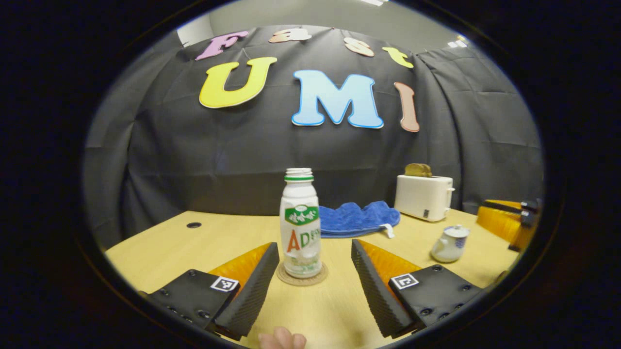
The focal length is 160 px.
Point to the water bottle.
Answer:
[300, 224]

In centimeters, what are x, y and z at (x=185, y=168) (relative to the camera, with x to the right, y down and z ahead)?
(-52.5, -4.1, 49.0)

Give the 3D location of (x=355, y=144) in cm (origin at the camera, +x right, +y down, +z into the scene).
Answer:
(15.8, -13.4, 52.2)

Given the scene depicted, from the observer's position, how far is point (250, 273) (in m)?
0.079

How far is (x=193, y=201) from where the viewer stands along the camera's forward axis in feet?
1.675

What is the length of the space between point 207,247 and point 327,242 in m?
0.279

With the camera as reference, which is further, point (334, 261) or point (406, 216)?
point (406, 216)

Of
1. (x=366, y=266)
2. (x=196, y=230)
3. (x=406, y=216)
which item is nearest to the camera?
(x=366, y=266)

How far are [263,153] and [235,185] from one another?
165mm

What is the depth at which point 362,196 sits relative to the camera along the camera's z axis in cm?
54.6

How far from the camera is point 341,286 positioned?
0.170m

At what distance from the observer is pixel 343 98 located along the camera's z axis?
0.501 metres

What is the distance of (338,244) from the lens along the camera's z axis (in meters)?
0.312

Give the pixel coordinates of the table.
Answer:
(155, 252)

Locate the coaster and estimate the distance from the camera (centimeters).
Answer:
[302,281], 18.4 centimeters

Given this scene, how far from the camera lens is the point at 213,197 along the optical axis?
1.675 ft

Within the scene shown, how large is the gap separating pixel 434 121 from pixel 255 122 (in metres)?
0.853

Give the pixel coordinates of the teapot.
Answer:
[449, 244]

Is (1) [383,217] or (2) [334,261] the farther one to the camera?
(1) [383,217]

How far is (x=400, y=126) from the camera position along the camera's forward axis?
1.756 feet

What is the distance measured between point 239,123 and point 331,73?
42.6cm
